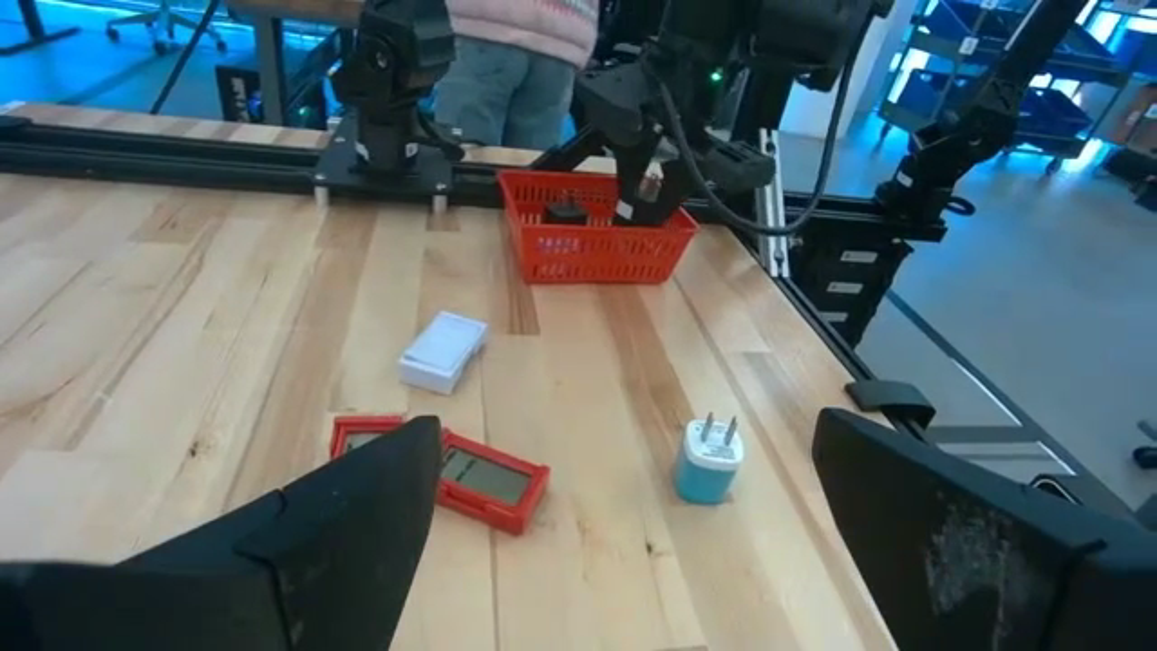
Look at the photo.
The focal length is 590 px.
**Determine the physical width of the blue plug adapter. Roughly is fine. Don't use digits.**
Three centimetres.

**how long the blue plug adapter is? Roughly is fine. Don't use digits.**
Five centimetres.

**Can you measure the white block located at x=443, y=351 to the blue plug adapter located at x=709, y=462? Roughly is fine. Don't use digits.**
Seventeen centimetres.

**Which sits further from the lens, the white block or the blue plug adapter?**
The white block.

